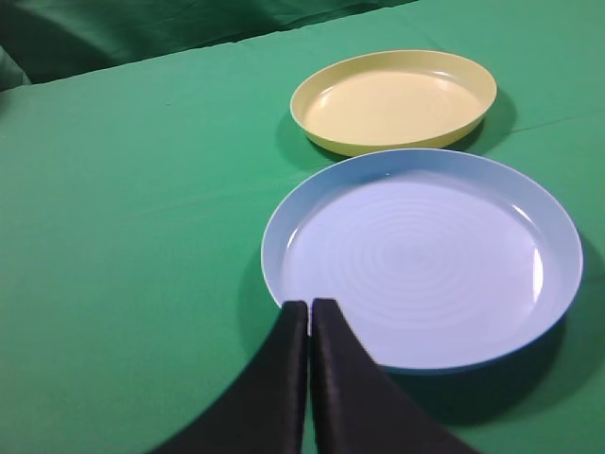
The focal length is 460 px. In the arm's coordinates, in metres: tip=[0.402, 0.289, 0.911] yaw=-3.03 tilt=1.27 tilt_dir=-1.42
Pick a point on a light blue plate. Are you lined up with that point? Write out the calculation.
Light blue plate: pixel (557, 284)
Going straight down, the gripper lands: below the picture
Gap right in the picture: about 0.130 m
Gap up in the picture: about 0.113 m
Picture right, in the arm's axes = (cos(yaw), sin(yaw)) = (cos(-3.03), sin(-3.03)) = (-0.994, -0.111)
Picture up, in the arm's axes = (-sin(yaw), cos(yaw)) = (0.111, -0.994)
Move = gap right * picture right + gap up * picture up = 0.130 * (-0.994, -0.111) + 0.113 * (0.111, -0.994) = (-0.117, -0.127) m
New position = tip + move = (0.402, 0.289) + (-0.117, -0.127) = (0.285, 0.162) m
Distance to move = sqrt((-0.117)^2 + (-0.127)^2) = 0.173 m
Lined up (within 0.02 m)? 0.173 >= 0.02, so no
